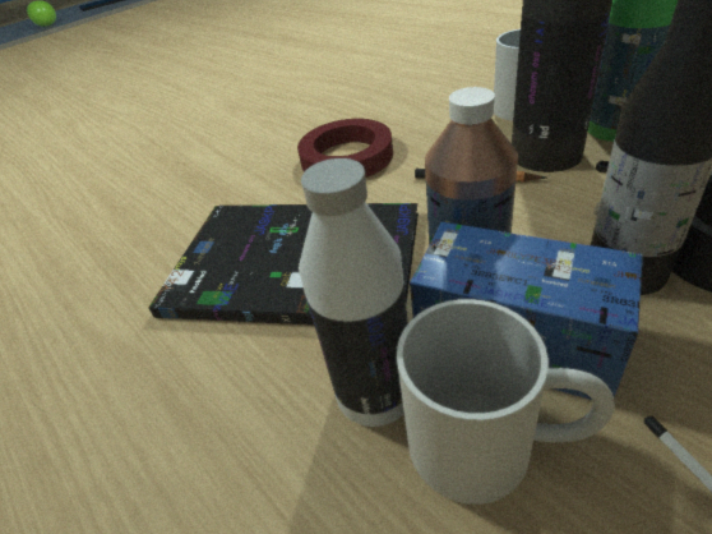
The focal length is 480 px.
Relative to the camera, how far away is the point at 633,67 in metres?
0.48

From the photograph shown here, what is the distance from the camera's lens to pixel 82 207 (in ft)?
1.94

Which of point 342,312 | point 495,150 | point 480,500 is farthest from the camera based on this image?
point 495,150

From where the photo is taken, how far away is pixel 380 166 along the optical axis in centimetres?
55.5

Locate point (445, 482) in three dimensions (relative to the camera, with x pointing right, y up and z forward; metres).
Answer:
(0.050, -0.119, 0.269)

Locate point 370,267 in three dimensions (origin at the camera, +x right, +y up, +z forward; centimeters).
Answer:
(0.7, 0.0, 23.7)

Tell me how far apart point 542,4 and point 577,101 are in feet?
0.32

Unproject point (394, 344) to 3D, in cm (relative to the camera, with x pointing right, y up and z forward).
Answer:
(2.2, -4.4, 27.6)

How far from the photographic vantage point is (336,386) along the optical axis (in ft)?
1.01

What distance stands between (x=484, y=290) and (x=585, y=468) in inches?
4.61

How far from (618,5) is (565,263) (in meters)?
0.32

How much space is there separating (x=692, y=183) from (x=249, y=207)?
1.282 feet

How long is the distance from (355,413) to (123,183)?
47.9 cm

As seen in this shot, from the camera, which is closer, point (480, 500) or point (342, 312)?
point (342, 312)

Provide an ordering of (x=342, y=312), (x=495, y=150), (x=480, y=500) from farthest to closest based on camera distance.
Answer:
1. (x=495, y=150)
2. (x=480, y=500)
3. (x=342, y=312)

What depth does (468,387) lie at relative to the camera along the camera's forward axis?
0.32 metres

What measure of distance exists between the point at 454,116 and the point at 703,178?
0.16 meters

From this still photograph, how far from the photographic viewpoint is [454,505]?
0.914 ft

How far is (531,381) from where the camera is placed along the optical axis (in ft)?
0.86

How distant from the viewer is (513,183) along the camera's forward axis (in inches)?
13.67

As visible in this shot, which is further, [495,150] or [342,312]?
[495,150]

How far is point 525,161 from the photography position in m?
0.52
